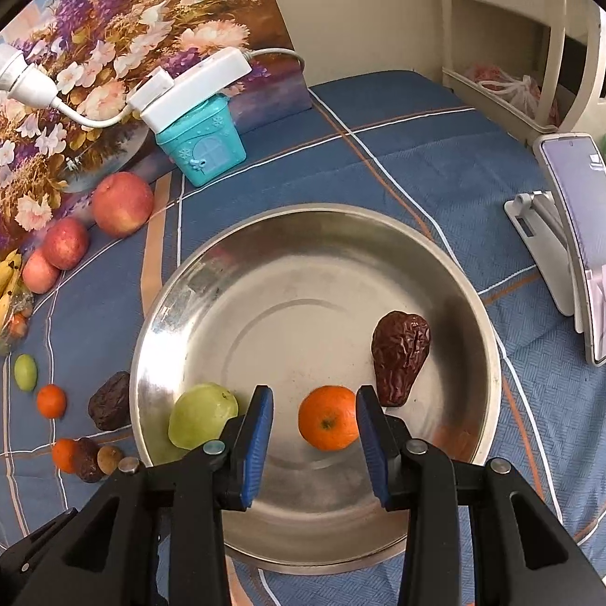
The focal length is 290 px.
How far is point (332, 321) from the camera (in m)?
0.189
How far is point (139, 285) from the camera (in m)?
0.235
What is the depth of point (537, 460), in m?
0.123
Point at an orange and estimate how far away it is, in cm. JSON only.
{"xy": [328, 423], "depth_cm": 13.7}
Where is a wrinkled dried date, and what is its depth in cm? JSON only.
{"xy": [400, 357], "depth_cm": 14.5}
